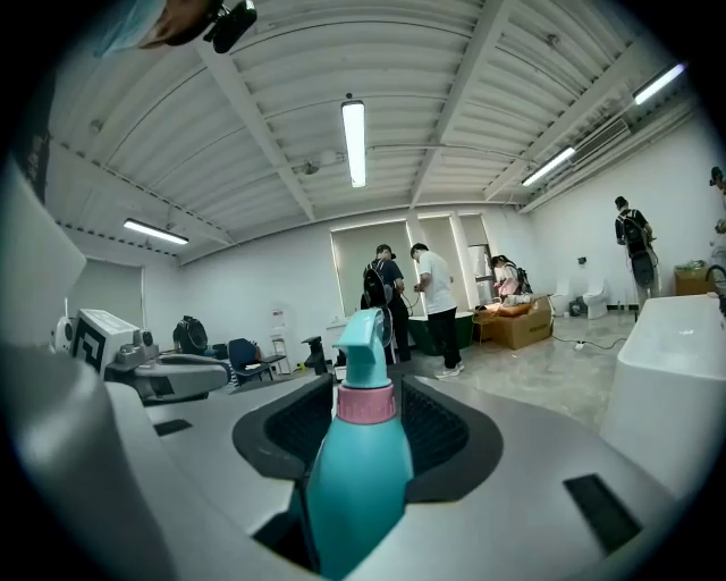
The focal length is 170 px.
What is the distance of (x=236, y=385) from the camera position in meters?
2.33

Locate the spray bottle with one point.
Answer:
(355, 477)

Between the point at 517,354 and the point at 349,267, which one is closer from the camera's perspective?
the point at 517,354

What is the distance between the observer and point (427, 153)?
2.02 m

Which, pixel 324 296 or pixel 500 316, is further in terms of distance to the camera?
pixel 324 296

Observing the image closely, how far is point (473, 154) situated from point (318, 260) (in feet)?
11.18

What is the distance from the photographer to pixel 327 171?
2.20 meters

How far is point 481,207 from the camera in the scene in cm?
346.8

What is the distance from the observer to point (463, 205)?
346.4 cm

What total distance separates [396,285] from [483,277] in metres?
2.95

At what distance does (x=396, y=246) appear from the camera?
3499 millimetres

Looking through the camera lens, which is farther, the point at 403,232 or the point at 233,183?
the point at 403,232

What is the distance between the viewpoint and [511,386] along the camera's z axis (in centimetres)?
124.4

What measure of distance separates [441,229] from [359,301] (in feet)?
7.95

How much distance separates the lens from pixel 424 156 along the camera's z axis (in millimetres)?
2104

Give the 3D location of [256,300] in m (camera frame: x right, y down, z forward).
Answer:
(-2.261, 0.216, 3.225)

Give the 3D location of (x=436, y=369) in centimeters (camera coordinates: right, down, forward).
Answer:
(100.1, 111.8, 216.9)

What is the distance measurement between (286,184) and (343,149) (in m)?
0.90
